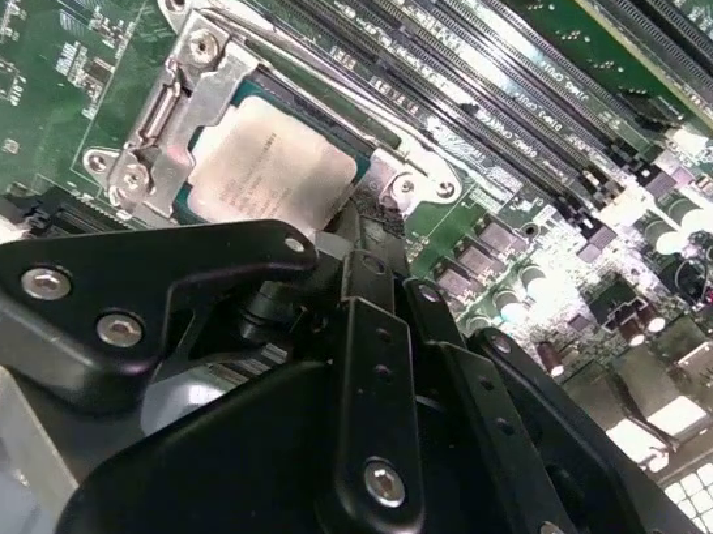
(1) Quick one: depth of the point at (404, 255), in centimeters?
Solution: approximately 14.5 cm
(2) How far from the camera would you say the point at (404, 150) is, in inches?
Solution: approximately 6.1 in
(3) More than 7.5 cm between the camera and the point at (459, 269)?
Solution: yes
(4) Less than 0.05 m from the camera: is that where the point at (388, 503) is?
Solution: no
